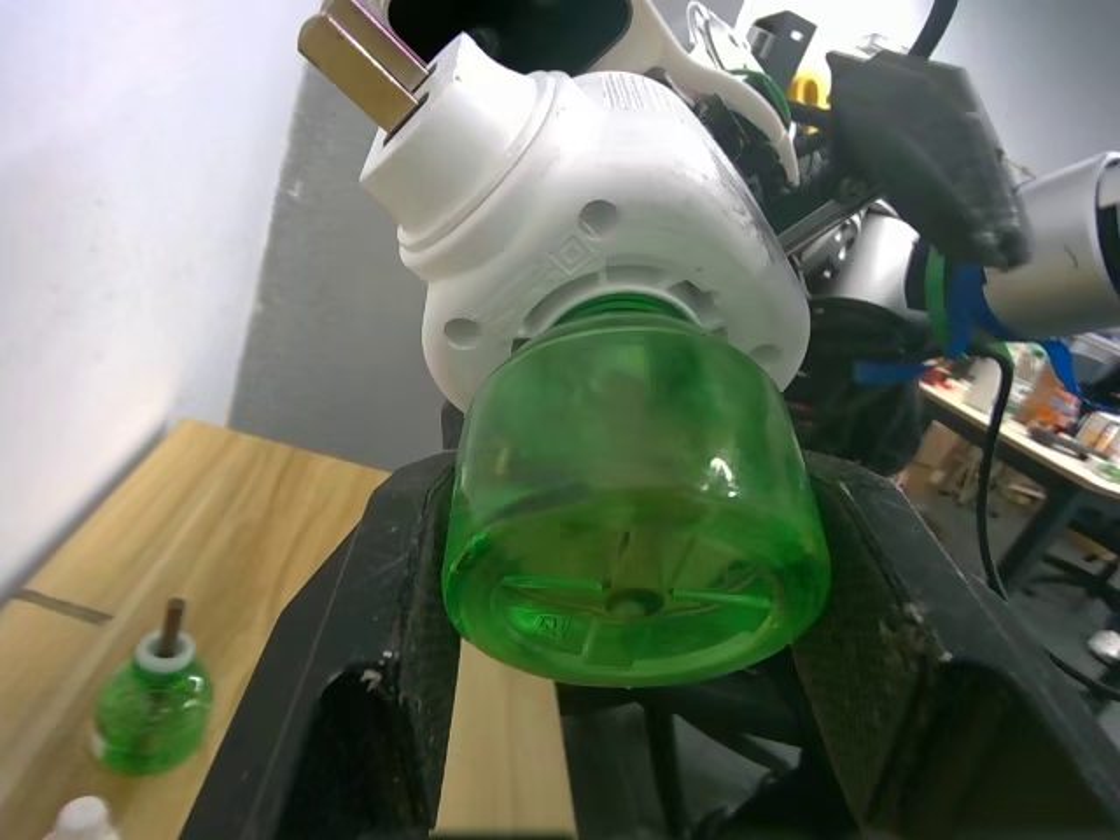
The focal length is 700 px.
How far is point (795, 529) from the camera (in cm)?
6.9
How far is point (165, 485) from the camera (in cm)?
47.2
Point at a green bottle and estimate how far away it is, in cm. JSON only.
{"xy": [146, 700], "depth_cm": 27.9}
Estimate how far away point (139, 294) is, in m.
0.440
